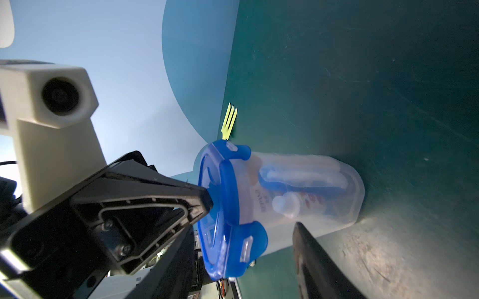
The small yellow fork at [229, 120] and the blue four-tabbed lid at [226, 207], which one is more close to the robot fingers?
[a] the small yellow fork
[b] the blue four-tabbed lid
b
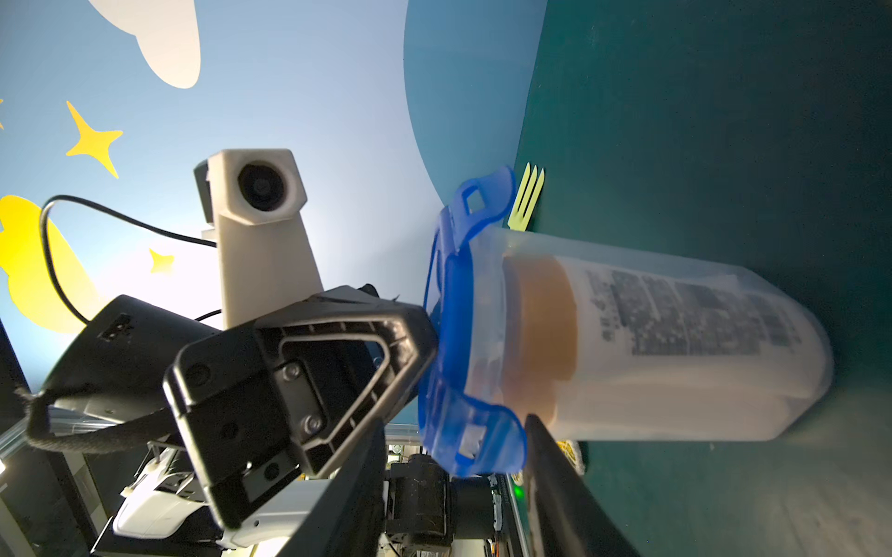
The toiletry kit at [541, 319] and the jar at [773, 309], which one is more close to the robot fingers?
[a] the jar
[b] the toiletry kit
b
